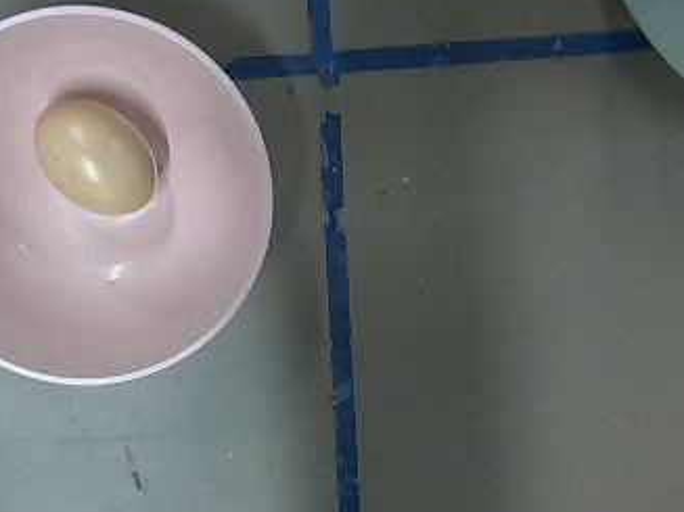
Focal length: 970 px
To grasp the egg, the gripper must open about 2.2 in.
